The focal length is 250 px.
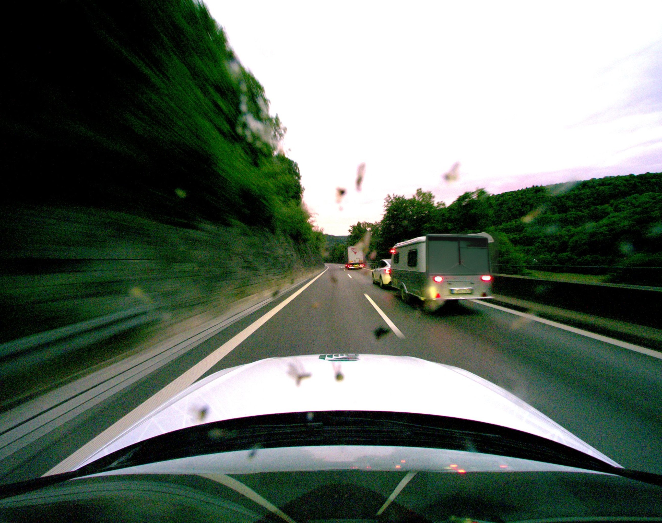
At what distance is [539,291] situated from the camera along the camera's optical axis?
23.6 ft

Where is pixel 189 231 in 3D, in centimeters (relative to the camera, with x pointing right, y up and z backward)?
(-423, 80, -716)

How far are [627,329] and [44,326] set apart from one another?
10.1 m

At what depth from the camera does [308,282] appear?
19323 mm

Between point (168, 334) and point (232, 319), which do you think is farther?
point (232, 319)

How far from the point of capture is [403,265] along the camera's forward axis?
861 cm

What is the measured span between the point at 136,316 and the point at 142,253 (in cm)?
140

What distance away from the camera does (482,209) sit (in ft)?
151

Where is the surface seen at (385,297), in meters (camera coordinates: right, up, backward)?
(2.07, -1.53, -10.30)

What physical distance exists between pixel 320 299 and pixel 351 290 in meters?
3.39

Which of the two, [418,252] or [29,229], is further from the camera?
[418,252]

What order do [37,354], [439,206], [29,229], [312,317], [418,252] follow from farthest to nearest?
[439,206] > [418,252] > [312,317] > [29,229] > [37,354]

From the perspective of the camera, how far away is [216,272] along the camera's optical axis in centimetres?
785

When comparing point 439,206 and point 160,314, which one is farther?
point 439,206

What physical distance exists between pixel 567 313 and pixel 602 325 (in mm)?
1023

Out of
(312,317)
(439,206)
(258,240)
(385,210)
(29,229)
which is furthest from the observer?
(385,210)

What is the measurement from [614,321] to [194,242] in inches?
403

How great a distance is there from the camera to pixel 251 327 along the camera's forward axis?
5936 millimetres

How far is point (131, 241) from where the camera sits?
4936 millimetres

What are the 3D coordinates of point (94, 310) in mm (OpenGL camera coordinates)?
(-4274, -885, -4390)

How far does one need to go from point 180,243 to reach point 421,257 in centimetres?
652

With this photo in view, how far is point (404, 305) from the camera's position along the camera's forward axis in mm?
8268

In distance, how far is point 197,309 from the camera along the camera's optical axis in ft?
20.5
